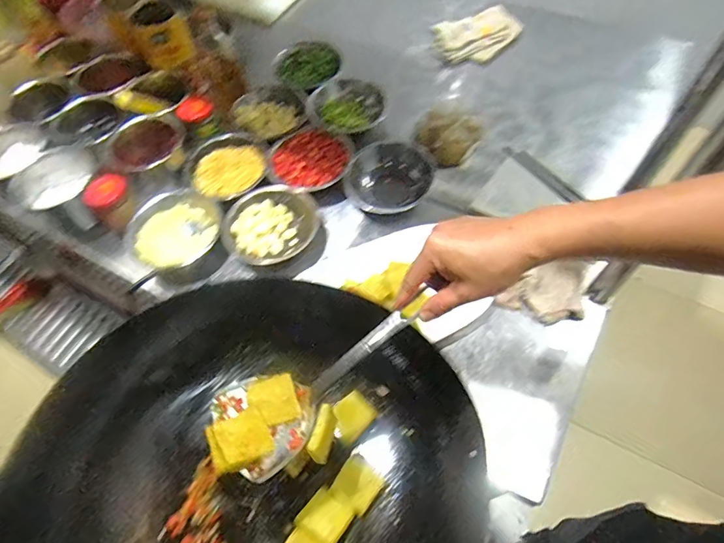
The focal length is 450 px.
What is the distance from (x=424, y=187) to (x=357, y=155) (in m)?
0.141

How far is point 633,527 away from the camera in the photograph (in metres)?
0.435

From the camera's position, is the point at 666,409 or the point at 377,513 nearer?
the point at 377,513

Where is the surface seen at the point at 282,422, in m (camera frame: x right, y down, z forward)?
(-0.081, 0.154, 0.458)

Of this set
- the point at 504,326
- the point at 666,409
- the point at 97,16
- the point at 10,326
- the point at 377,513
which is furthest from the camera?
the point at 10,326

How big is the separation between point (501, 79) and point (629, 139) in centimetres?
30.5

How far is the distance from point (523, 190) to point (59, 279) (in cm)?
164.0

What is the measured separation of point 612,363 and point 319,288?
1.170 meters

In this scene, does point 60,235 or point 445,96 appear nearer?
point 60,235

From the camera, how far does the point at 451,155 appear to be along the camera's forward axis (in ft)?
2.996

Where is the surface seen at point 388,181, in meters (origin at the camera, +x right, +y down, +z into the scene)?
(0.050, -0.170, 0.847)

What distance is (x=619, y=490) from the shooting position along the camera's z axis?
4.165 feet

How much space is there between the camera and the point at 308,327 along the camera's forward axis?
1.917ft

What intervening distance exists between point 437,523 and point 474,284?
252 millimetres

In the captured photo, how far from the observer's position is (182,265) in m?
0.817

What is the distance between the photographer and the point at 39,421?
0.448 m

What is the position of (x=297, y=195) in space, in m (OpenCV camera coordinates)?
(-0.119, -0.139, 0.825)

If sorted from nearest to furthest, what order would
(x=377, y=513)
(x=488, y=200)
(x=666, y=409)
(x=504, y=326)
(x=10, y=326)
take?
(x=377, y=513) → (x=504, y=326) → (x=488, y=200) → (x=666, y=409) → (x=10, y=326)

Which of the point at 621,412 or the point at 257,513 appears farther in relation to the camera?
the point at 621,412

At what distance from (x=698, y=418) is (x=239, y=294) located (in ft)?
4.693

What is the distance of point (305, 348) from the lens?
58.5 cm

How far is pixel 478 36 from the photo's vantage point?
1025mm

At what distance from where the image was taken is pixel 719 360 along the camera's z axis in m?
1.353
